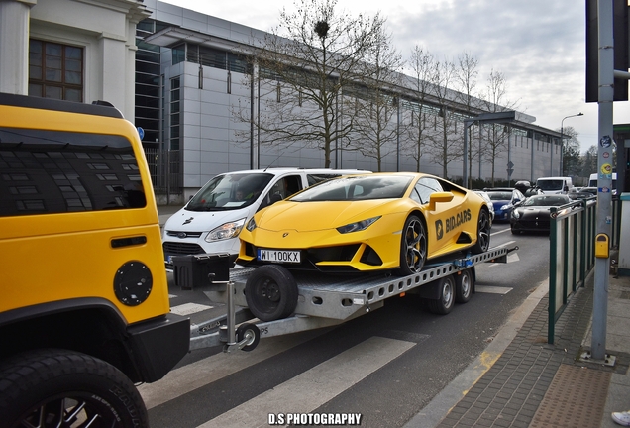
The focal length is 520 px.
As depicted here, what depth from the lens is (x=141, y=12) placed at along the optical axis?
23.3m

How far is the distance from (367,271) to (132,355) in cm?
266

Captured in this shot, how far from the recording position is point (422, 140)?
134 ft

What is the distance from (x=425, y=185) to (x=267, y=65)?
17892mm

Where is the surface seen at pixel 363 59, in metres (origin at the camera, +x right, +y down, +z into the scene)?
(2.36, -7.57, 25.36)

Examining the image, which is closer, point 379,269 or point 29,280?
point 29,280

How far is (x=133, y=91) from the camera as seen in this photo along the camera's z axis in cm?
2389

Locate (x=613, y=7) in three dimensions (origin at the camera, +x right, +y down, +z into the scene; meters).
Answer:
(2.80, -1.93, 4.84)

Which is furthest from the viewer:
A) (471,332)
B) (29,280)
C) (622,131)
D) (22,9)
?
(22,9)

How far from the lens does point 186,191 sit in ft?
91.9

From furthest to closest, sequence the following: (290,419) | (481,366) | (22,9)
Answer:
(22,9)
(481,366)
(290,419)

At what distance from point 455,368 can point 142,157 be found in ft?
11.3

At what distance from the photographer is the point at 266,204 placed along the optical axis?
28.5ft

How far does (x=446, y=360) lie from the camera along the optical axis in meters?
5.07

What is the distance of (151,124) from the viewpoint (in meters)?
31.0

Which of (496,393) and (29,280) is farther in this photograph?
(496,393)

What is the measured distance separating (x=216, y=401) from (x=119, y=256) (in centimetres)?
180

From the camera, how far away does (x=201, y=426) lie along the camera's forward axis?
3660mm

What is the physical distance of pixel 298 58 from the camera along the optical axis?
23.8 m

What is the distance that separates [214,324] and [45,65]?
20.7 meters

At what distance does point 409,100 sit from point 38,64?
2624 centimetres

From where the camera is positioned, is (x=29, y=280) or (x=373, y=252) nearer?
(x=29, y=280)

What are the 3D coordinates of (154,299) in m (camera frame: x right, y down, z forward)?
(-0.93, 0.49, 2.98)
